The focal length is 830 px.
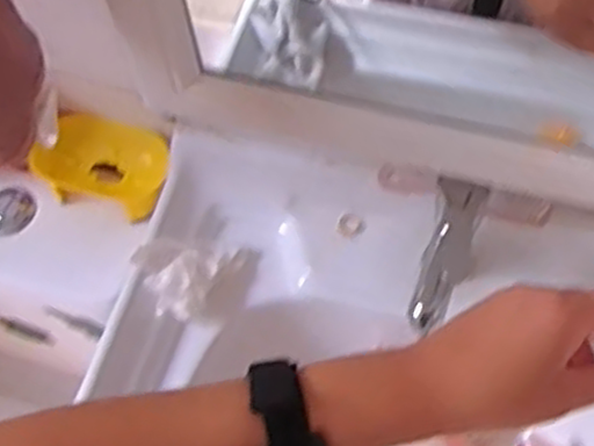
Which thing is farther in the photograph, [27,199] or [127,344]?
[27,199]

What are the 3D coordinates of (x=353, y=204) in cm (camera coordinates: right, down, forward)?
(5.8, -1.9, 86.2)

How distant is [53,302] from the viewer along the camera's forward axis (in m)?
0.999

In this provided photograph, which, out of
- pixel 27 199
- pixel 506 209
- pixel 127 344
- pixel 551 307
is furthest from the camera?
pixel 27 199

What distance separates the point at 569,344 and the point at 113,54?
623mm

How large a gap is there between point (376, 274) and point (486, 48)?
33.9 cm

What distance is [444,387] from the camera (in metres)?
0.405

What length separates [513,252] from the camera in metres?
0.787

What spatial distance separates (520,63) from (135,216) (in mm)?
497

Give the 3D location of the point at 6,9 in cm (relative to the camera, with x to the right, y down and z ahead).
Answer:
(-15.2, -11.2, 44.1)

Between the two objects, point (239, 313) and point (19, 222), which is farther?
point (19, 222)

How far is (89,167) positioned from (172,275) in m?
0.192

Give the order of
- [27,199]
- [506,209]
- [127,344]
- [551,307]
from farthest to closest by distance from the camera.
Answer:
[27,199], [127,344], [506,209], [551,307]

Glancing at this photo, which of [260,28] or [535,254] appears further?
[260,28]

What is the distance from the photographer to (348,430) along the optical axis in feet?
1.289

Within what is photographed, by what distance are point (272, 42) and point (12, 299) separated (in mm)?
436

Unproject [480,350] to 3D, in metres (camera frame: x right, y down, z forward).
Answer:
(0.091, 0.063, 0.408)

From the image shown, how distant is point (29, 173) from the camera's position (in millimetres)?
933

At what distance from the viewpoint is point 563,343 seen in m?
0.411

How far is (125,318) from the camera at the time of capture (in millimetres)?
819

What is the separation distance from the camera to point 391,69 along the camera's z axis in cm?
101.2

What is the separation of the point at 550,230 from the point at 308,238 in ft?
0.804

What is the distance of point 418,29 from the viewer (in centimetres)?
101.1
